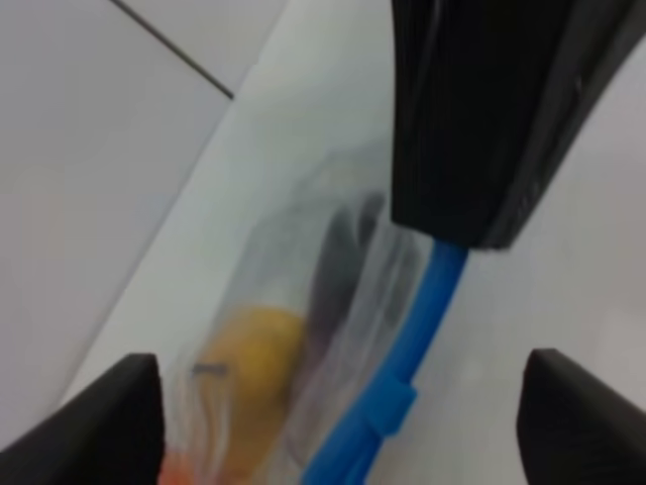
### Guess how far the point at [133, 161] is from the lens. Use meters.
0.415 m

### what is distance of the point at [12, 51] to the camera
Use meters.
0.350 m

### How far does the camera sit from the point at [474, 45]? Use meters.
0.093 m

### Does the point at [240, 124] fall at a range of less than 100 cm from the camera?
yes

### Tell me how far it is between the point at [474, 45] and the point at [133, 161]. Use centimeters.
35.8 cm

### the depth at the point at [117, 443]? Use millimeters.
100 mm

